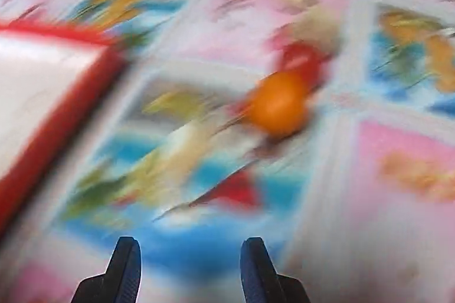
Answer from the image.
[request] Would you say the orange at (278, 112) is narrower than 0.059 m?
A) No B) Yes
[reply] B
[request] Move the red tomato at (301, 58), not the camera: which way, horizontally, gets it centred in the image?
A) left B) right
[reply] A
[request] Select up or down. In the frame, which way is the red tomato at (301, 58) from the orange at (278, 112)?
A) up B) down
[reply] A
